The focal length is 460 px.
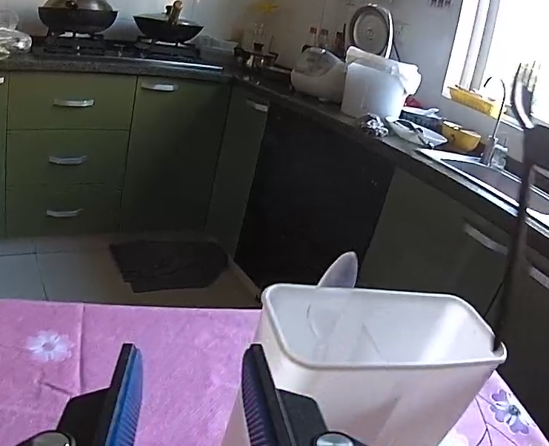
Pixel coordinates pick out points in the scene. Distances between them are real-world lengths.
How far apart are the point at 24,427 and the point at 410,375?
10.53 inches

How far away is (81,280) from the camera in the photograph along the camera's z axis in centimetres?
160.9

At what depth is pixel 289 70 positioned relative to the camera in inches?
76.60

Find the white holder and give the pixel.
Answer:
(374, 355)

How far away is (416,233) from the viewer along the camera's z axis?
1.116 metres

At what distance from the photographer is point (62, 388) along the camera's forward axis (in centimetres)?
31.9

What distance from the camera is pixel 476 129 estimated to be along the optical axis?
5.049 feet

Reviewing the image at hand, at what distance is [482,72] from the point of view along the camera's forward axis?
1.610 meters

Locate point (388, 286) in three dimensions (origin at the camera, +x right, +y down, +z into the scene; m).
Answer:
(0.312, 0.166, 1.202)

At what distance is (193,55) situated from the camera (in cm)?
192.3

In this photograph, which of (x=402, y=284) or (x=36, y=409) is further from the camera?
(x=402, y=284)

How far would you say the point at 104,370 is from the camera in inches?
13.88

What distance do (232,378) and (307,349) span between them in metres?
0.177

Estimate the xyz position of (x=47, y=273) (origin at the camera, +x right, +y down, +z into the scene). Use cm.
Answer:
(-86.6, 18.8, 158.5)

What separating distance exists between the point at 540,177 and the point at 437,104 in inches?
20.39

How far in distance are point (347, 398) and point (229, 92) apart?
1719 millimetres

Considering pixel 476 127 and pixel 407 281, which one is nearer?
pixel 407 281

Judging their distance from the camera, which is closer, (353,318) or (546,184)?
(353,318)
